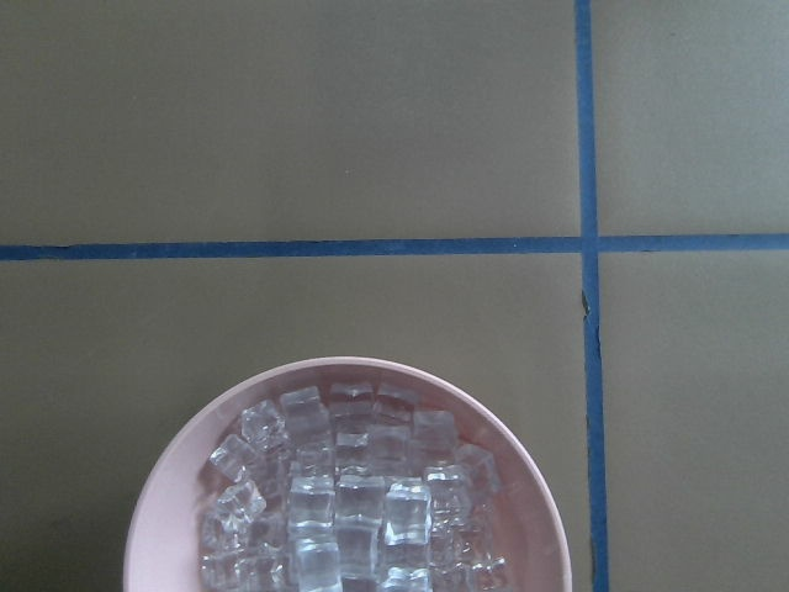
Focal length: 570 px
Query: Tell me how wide the ice at pixel (360, 493) is. Use centimetres.
Result: 2.5 cm.
